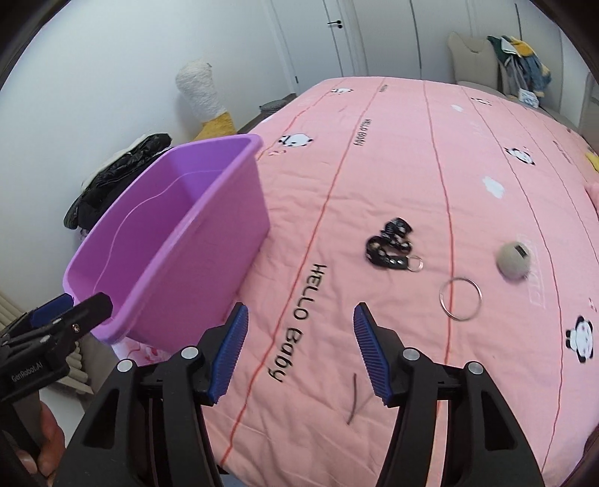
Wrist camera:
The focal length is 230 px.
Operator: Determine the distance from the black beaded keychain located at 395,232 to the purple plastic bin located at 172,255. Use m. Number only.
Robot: 0.328
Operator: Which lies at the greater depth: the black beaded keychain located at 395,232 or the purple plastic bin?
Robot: black beaded keychain
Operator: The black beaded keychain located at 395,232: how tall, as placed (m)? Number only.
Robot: 0.036
